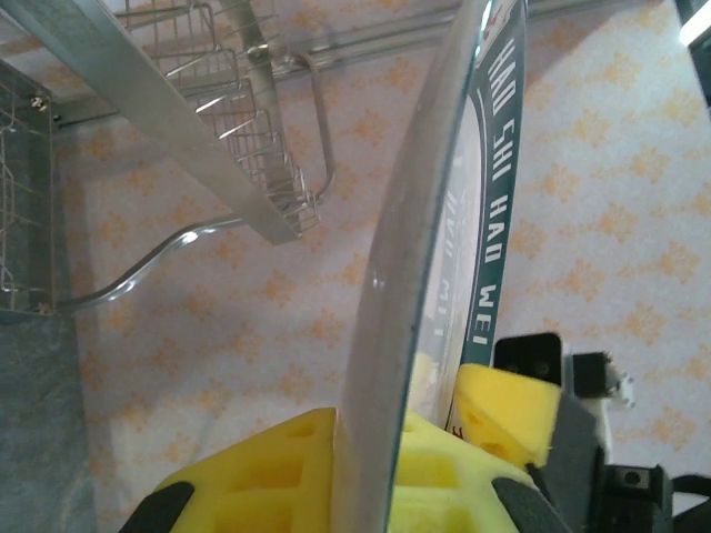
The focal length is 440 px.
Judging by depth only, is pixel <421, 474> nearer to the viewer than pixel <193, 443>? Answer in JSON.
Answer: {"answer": true}
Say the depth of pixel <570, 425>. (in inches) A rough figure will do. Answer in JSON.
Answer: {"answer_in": 6}
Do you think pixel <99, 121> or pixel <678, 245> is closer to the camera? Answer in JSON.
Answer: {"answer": "pixel <678, 245>"}
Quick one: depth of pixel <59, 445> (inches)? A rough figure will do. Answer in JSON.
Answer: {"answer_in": 21}
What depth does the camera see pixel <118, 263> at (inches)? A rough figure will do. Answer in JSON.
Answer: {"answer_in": 27}
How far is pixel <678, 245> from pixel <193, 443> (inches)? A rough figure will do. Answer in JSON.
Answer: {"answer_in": 29}
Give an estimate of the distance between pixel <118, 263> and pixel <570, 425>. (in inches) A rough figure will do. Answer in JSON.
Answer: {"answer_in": 27}
